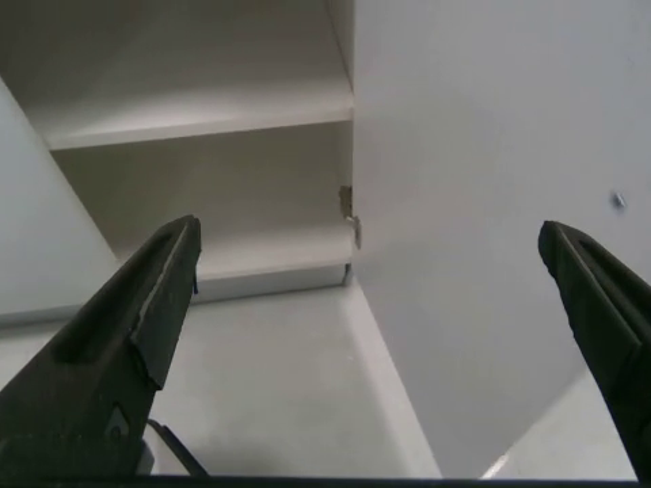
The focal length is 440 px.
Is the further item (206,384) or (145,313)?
(206,384)

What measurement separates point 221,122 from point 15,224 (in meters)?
0.354

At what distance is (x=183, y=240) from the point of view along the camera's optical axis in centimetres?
11.0

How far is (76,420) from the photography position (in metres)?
0.066

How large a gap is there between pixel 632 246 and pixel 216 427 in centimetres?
62.7

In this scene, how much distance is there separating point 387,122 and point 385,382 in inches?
16.25

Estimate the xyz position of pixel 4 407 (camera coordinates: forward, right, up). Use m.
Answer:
(0.067, -0.048, -0.024)

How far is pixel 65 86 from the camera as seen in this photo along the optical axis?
548 mm

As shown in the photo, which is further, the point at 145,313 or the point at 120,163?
the point at 120,163

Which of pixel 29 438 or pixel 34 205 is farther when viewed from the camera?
pixel 34 205

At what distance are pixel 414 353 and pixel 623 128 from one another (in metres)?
0.386

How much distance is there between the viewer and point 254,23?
0.621 metres

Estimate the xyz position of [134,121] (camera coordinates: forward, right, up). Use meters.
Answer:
(0.513, -0.218, 0.142)

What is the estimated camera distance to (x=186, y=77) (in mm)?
552

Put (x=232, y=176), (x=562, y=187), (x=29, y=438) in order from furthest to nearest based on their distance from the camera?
(x=232, y=176) > (x=562, y=187) > (x=29, y=438)

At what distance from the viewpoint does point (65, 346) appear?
0.255 ft

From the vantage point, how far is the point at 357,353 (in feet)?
2.360

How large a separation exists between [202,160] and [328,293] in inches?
13.33

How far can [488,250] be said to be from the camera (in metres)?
0.304

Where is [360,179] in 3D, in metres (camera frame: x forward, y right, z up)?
(0.605, 0.048, 0.089)

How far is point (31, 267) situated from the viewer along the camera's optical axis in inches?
28.02

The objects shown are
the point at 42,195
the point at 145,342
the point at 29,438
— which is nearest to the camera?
the point at 29,438

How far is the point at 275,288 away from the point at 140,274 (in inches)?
27.46
